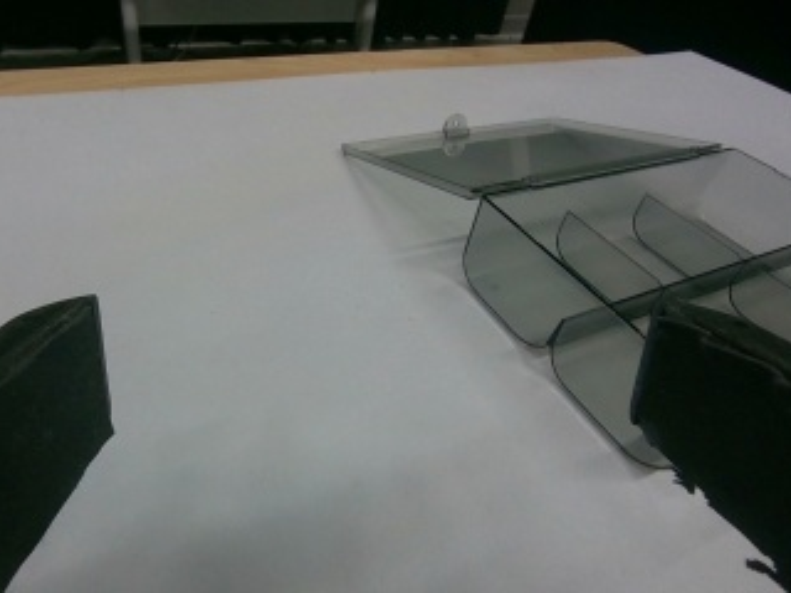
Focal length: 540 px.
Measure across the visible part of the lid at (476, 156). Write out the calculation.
Actual size ≈ 16.9 cm
Endpoints: (349, 154), (665, 161)
Size in the image = sqrt((665 - 349)^2 + (161 - 154)^2) = 316 px
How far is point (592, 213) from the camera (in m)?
0.277
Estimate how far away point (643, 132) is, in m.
0.407
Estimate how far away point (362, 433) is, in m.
0.189
